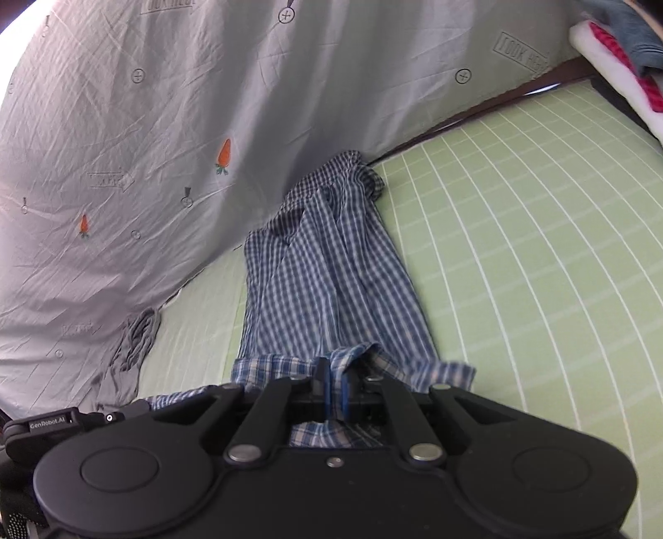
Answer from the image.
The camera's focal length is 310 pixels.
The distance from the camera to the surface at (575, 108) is twelve inches.
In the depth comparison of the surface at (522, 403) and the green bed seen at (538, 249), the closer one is the surface at (522, 403).
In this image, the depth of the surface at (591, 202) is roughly nine inches.
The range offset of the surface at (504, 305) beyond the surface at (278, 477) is eight inches.
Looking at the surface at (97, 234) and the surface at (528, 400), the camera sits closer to the surface at (528, 400).
